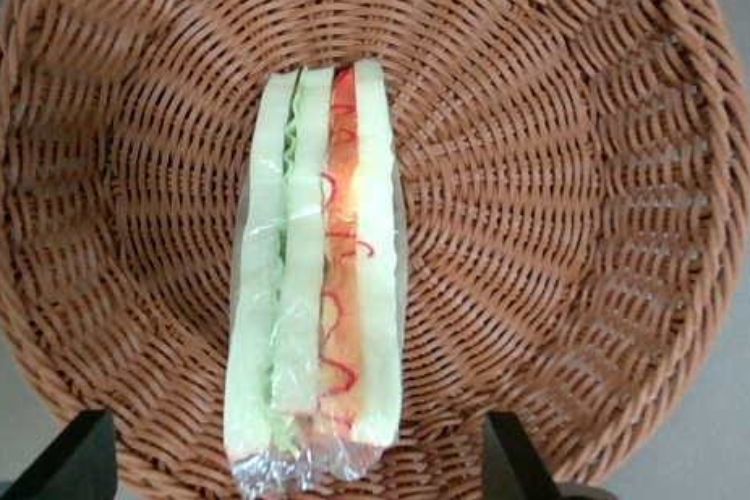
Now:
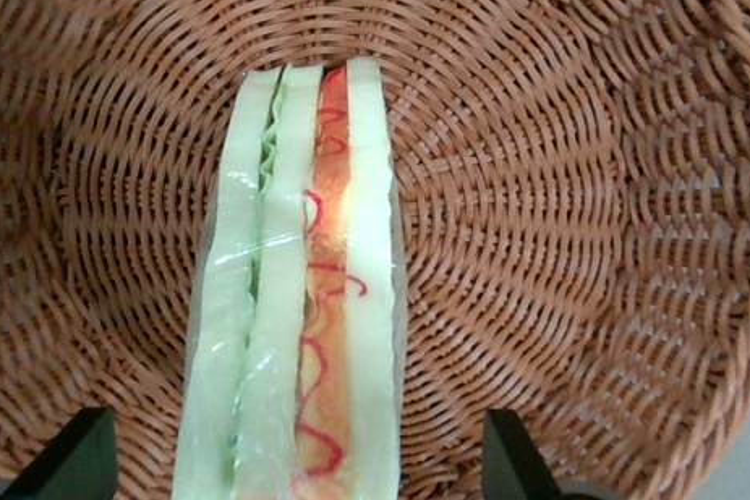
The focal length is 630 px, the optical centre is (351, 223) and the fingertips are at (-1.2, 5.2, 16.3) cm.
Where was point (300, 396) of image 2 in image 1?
[323, 336]
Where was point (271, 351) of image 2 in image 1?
[297, 300]
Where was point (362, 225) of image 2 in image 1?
[369, 200]
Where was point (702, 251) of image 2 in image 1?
[666, 217]
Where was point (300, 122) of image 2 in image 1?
[316, 116]
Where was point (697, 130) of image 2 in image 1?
[658, 112]
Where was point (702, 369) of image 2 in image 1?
[666, 318]
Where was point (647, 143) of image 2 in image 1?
[618, 125]
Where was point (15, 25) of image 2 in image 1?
[75, 42]
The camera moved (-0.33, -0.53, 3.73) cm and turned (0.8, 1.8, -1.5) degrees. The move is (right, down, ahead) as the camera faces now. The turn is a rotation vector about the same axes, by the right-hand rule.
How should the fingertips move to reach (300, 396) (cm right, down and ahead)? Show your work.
Same point in image 1: (323, 336)
Lens distortion: small
Without the rotation = (323, 336) rotated by (-0.8, -1.8, 1.5) degrees = (300, 344)
Shift in y = 344 - 396 = -52 px
Pixels from centre = 344 - 223 = 121 px
Depth = (focal length * move down - pixels from centre * move ahead) / shift = (630 * (-0.53) - 121 * 3.73) / (-52) = (-333.9 - 451.33) / (-52) = -785.23 / (-52) = 15.1 cm
Right of the camera = (x - centre x) * depth / focal length = (300 - 351) * 15.1 / 630 = -1.2 cm
Down from the camera = (y - centre y) * depth / focal length = (396 - 223) * 15.1 / 630 = 4.1 cm
From the fingertips = (right, down, depth) - fingertips = (-1.2, 4.1, 15.1) - (-1.2, 5.2, 16.3) = (0.0, -1.1, -1.2) cm
Would closing now pinch that exact spot? maybe
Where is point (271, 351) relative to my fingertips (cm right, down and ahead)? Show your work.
Same point in image 1: (297, 300)
Lens distortion: small
Without the rotation = (297, 300) rotated by (-0.8, -1.8, 1.5) degrees = (275, 308)
Shift in y = 308 - 351 = -43 px
Pixels from centre = 308 - 223 = 85 px
Depth = (focal length * move down - pixels from centre * move ahead) / shift = (630 * (-0.53) - 85 * 3.73) / (-43) = (-333.9 - 317.05) / (-43) = -650.95 / (-43) = 15.1 cm
Right of the camera = (x - centre x) * depth / focal length = (271 - 351) * 15.1 / 630 = -1.9 cm
Down from the camera = (y - centre y) * depth / focal length = (351 - 223) * 15.1 / 630 = 3.1 cm
From the fingertips = (right, down, depth) - fingertips = (-1.9, 3.1, 15.1) - (-1.2, 5.2, 16.3) = (-0.7, -2.1, -1.2) cm
Would closing now pinch that exact spot? no
